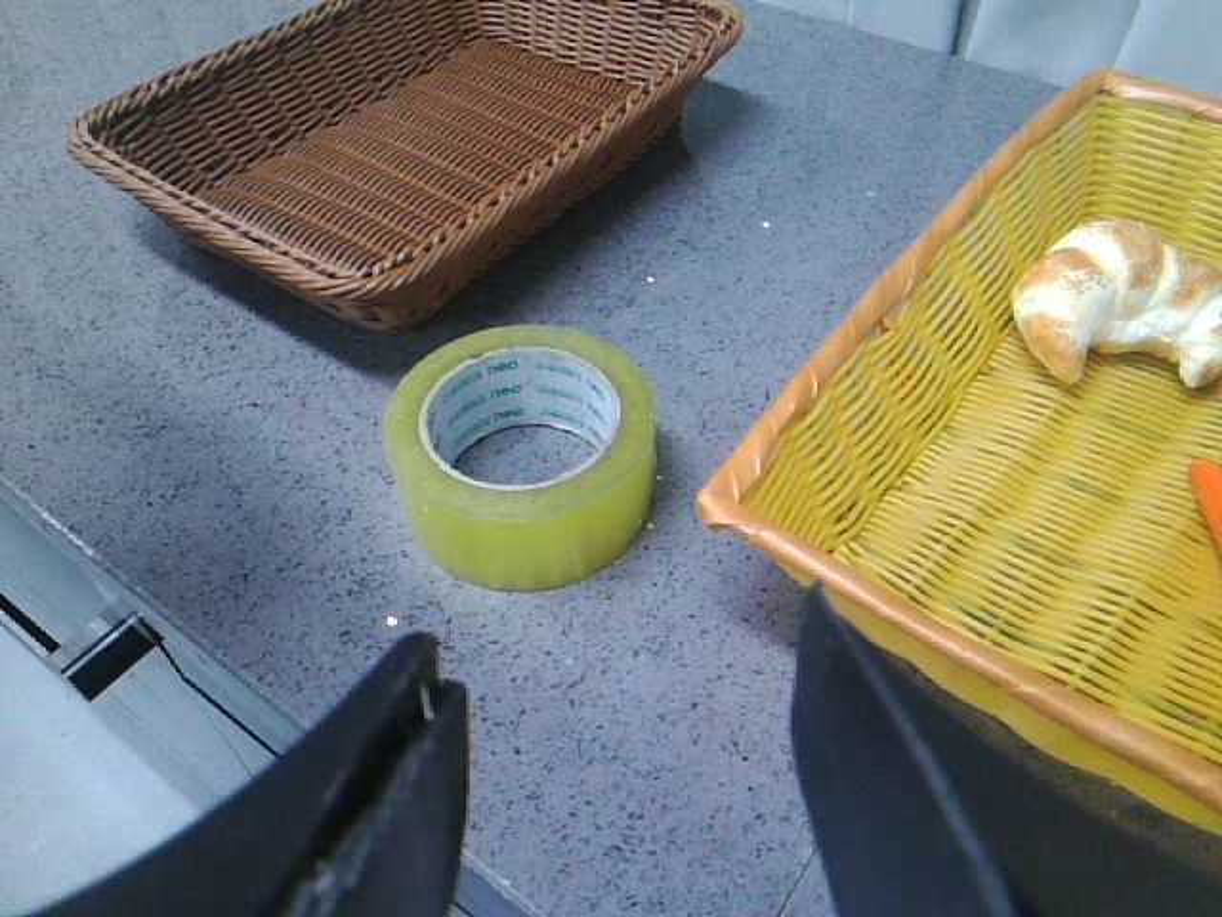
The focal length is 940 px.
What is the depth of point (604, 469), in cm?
36.3
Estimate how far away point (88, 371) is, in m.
0.472
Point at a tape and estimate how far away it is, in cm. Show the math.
Pixel: (541, 533)
Edges: (390, 457), (653, 457)
Size in the image = 653 - 390 = 263 px
True size ≈ 10.3 cm
Depth = focal length * true size / size in the image = 940 * 10.3 / 263 = 36.8 cm
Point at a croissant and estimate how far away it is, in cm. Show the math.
Pixel: (1114, 291)
Edges: (1116, 352), (1120, 220)
Size in the image = sqrt((1120 - 1116)^2 + (352 - 220)^2) = 132 px
True size ≈ 6.0 cm
Depth = focal length * true size / size in the image = 940 * 6.0 / 132 = 42.7 cm
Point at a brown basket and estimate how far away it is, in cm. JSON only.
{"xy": [363, 151], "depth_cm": 58.3}
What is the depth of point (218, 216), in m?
0.446
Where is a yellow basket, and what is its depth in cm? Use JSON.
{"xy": [995, 516], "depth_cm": 38.7}
